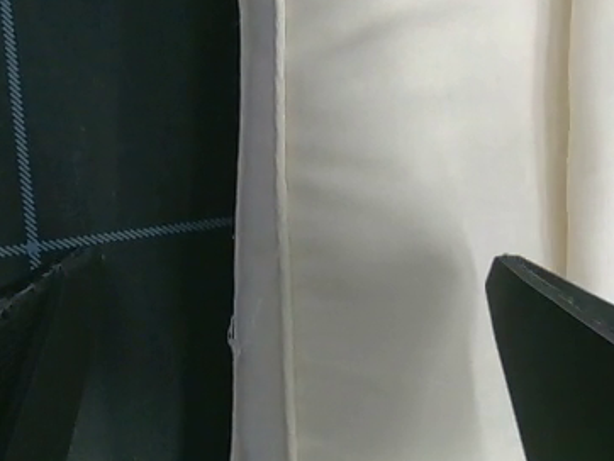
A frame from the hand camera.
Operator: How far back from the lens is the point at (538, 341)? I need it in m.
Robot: The distance between the lens and the point at (538, 341) is 0.121 m.
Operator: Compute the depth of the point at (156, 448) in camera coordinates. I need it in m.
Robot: Measured from the camera, the point at (156, 448) is 0.212 m away.
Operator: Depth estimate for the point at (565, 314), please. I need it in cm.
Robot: The point at (565, 314) lies at roughly 10.8 cm from the camera.
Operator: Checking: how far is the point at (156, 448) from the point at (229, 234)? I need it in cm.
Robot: The straight-line distance between the point at (156, 448) and the point at (229, 234) is 7.1 cm.
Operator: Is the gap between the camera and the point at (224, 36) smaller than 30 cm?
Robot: Yes
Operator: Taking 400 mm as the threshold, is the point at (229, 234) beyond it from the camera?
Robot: No
